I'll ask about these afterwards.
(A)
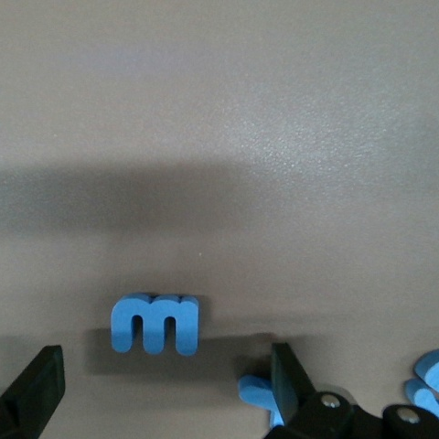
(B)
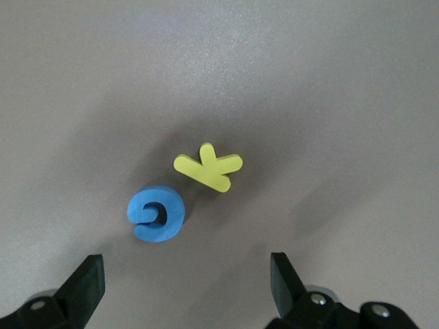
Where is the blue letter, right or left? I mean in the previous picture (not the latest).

left

